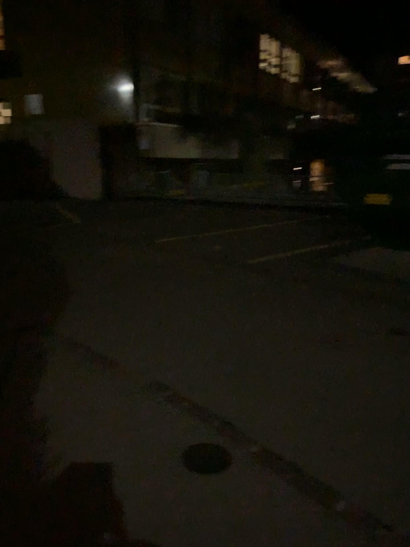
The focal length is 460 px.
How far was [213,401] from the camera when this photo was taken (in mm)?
3049

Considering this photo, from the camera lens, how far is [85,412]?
2844 mm

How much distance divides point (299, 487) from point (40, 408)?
5.40 ft

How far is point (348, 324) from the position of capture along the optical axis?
15.4 feet

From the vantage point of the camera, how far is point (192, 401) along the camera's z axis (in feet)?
9.98

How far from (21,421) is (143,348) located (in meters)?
1.34

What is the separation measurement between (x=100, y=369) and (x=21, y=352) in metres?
0.80

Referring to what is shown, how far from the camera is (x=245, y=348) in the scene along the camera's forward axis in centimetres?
398

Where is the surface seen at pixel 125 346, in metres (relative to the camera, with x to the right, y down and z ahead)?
(-0.68, 0.68, 3.96)

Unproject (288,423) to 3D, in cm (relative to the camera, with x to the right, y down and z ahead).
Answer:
(52, 96, 282)

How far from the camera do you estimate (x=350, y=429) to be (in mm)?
2770

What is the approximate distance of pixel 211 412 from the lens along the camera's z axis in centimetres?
291

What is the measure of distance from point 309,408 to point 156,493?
126cm

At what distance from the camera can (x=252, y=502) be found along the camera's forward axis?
2.13 m

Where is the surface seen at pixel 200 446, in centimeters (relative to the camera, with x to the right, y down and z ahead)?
(-2, 101, 256)

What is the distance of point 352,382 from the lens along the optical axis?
338 cm

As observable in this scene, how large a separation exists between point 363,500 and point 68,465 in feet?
4.81
